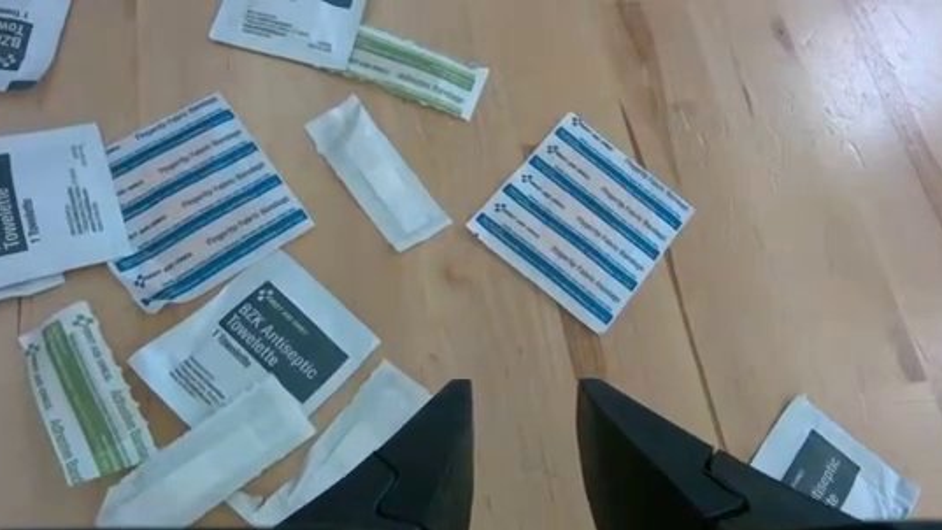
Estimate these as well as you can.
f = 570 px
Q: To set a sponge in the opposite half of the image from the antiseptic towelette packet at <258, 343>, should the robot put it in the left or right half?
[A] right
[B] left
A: A
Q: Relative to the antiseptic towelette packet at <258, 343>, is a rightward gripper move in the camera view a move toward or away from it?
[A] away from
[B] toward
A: A
